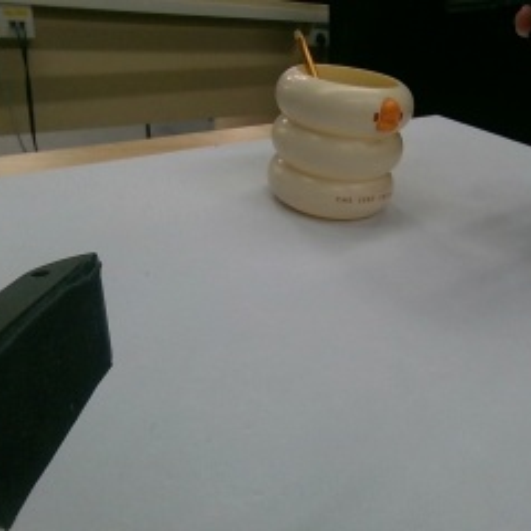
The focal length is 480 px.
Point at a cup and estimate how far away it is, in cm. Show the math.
Location: (335, 144)
Endpoints: (272, 135), (402, 149)
Apparent span = √((402 - 272)² + (149 - 135)²) = 131 px
Physical span ≈ 9.8 cm
Depth = focal length × physical span / apparent span = 480 × 9.8 / 131 = 35.9 cm
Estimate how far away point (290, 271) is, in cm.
30.6
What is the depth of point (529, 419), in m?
0.222
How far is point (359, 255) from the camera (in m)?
0.333
